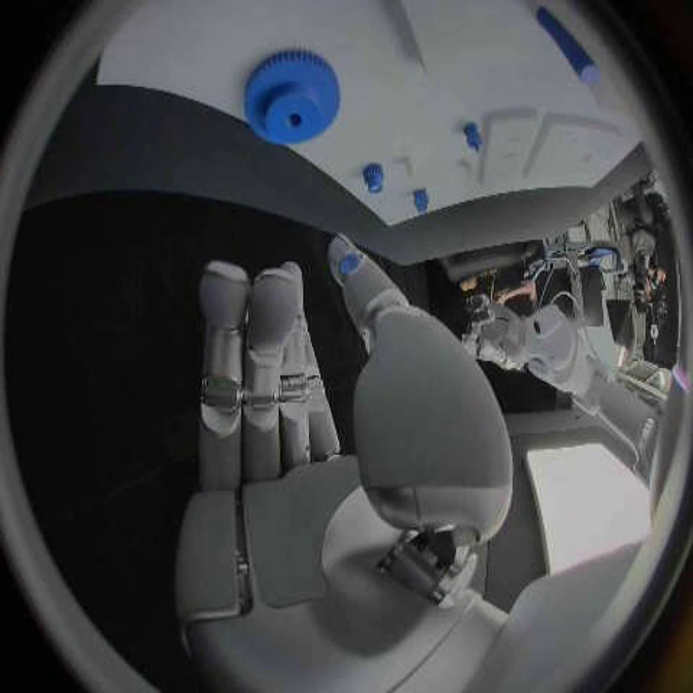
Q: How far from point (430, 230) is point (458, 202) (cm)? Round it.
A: 15cm
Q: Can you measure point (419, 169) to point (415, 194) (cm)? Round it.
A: 5cm
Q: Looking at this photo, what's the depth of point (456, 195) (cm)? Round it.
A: 23cm
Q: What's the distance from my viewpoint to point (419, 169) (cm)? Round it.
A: 18cm
